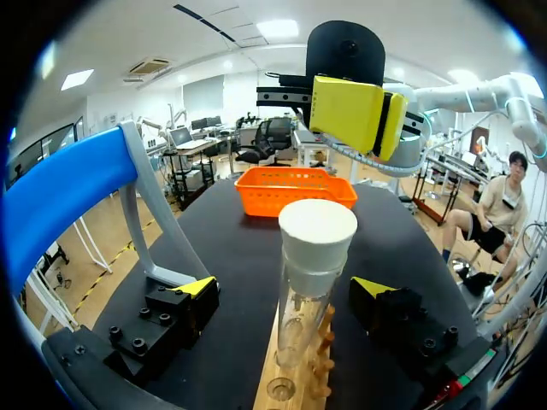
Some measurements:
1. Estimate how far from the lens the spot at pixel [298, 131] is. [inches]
100.7 in.
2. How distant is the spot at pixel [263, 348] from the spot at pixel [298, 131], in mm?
2782 mm.
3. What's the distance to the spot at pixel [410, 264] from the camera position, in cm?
29.5 cm.
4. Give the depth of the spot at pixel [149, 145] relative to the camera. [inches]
101.7 in.
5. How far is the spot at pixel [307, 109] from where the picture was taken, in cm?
12.7 cm.
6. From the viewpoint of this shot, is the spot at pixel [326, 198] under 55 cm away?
Yes.
